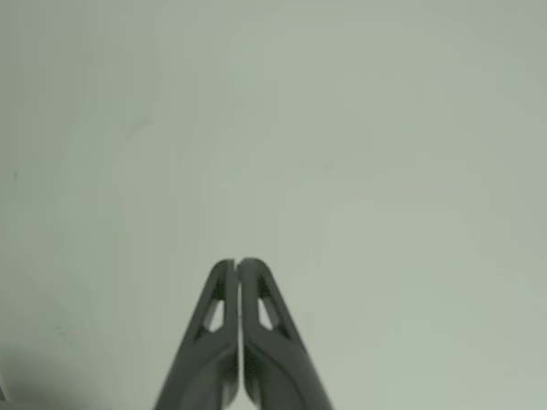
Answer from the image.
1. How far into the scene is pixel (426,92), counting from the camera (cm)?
Depth: 55.5 cm.
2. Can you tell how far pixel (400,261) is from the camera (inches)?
25.9 in or so.
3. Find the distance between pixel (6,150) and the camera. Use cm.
I'd estimate 54.9 cm.
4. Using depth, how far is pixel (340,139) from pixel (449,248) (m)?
I'd say 0.237 m.
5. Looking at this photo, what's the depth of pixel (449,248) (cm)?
Looks like 65.5 cm.
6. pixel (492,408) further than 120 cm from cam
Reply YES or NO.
NO.
